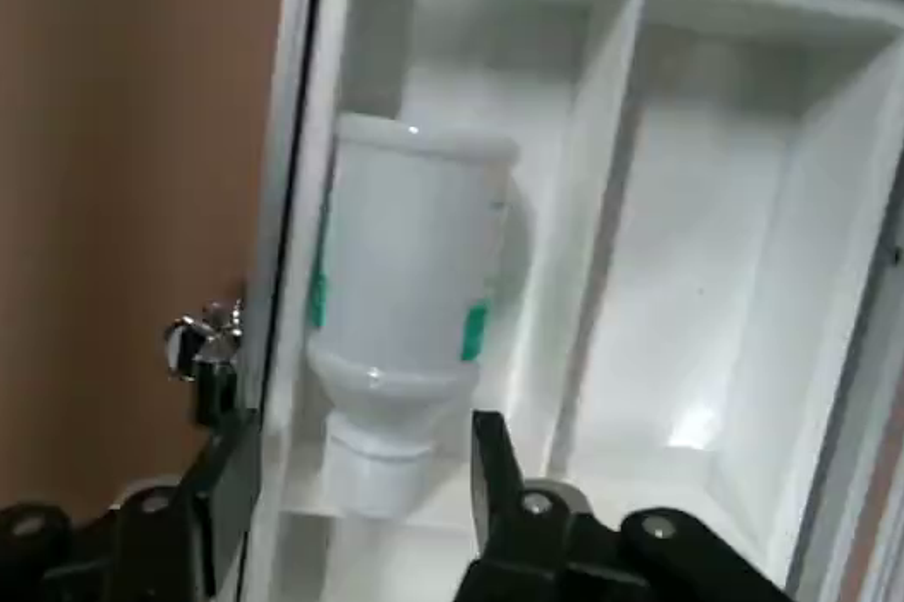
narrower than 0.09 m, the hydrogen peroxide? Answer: Yes
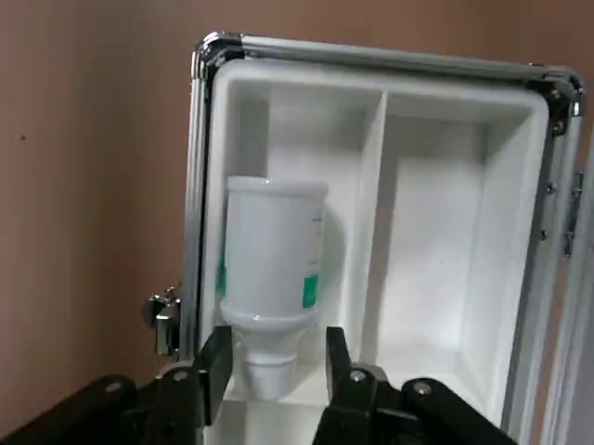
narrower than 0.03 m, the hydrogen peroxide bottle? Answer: No
